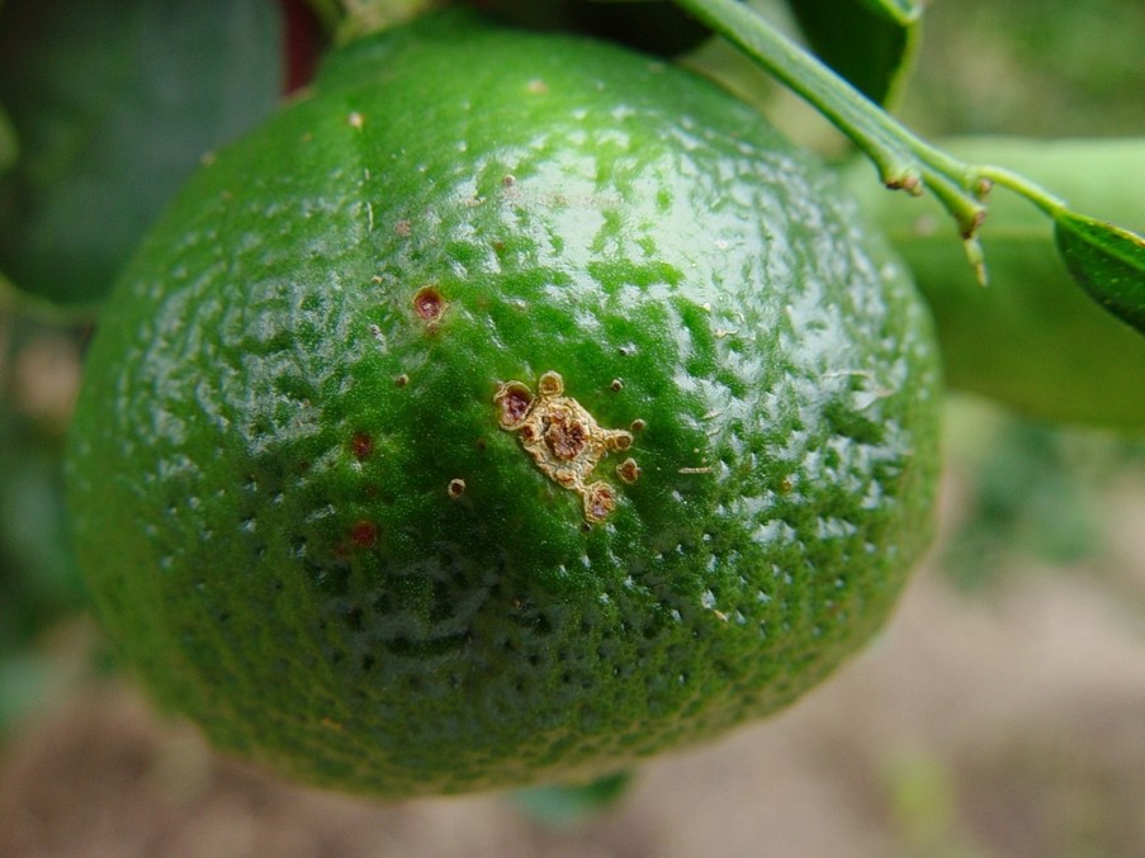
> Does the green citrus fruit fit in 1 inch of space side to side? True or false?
false
